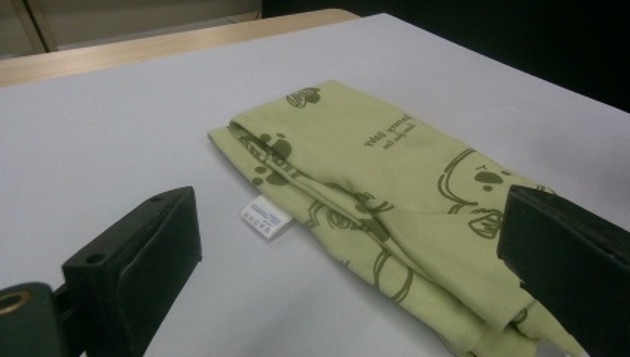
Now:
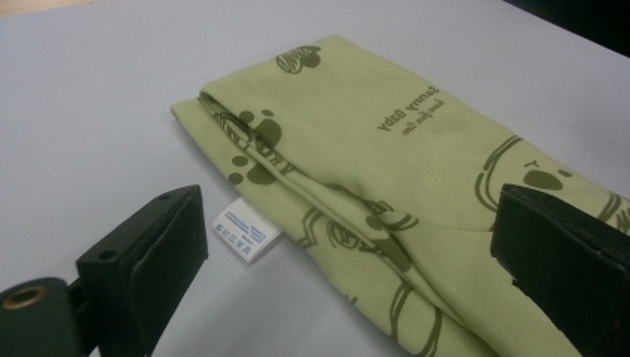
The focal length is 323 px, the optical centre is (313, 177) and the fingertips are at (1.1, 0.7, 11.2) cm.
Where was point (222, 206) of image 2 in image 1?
[247, 200]
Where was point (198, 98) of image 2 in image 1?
[228, 127]
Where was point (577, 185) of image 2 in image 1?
[513, 180]
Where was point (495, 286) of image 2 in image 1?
[455, 252]
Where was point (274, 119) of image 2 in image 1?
[285, 140]
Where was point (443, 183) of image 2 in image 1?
[414, 182]
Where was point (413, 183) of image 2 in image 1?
[391, 182]
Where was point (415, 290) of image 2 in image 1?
[392, 255]
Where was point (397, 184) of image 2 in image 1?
[379, 183]
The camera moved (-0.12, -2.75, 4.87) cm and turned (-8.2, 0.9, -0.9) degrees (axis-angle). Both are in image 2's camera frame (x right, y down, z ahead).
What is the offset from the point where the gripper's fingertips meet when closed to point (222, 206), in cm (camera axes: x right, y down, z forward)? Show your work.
In image 1: (247, 200)
Lens distortion: small
With the camera's turn undone = (247, 200) rotated by (8.2, -0.9, 0.9) degrees = (242, 153)
Disparity in y = 153 − 206 = -53 px
Pixels from centre = 153 − 177 = -24 px
Depth = (focal length × move down − pixels from centre × move ahead) / disparity = (323 × (-2.75) − (-24) × 4.87) / (-53) = (-888.25 − (-116.88)) / (-53) = -771.37 / (-53) = 14.6 cm
Right of the camera = (x − centre x) × depth / focal length = (222 − 313) × 14.6 / 323 = -4.1 cm
Down from the camera = (y − centre y) × depth / focal length = (206 − 177) × 14.6 / 323 = 1.3 cm
From the fingertips = (right, down, depth) − fingertips = (-4.1, 1.3, 14.6) − (1.1, 0.7, 11.2) = (-5.2, 0.6, 3.4) cm
Between the fingers? no
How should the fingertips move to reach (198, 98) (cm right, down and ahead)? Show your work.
In image 1: (228, 127)
Lens distortion: small
With the camera's turn undone = (228, 127) rotated by (8.2, -0.9, 0.9) degrees = (221, 76)
Disparity in x = 221 − 198 = 23 px
Pixels from centre = 221 − 313 = -92 px
Depth = (focal length × move right − pixels from centre × move ahead) / disparity = (323 × (-0.12) − (-92) × 4.87) / 23 = (-38.76 − (-448.04)) / 23 = 409.28 / 23 = 17.8 cm
Right of the camera = (x − centre x) × depth / focal length = (198 − 313) × 17.8 / 323 = -6.3 cm
Down from the camera = (y − centre y) × depth / focal length = (98 − 177) × 17.8 / 323 = -4.4 cm
From the fingertips = (right, down, depth) − fingertips = (-6.3, -4.4, 17.8) − (1.1, 0.7, 11.2) = (-7.4, -5.1, 6.6) cm
Between the fingers? no
